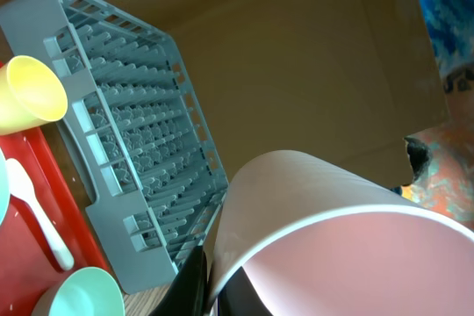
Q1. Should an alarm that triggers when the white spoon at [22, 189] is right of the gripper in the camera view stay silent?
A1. yes

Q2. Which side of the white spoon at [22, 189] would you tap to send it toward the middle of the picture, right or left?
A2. left

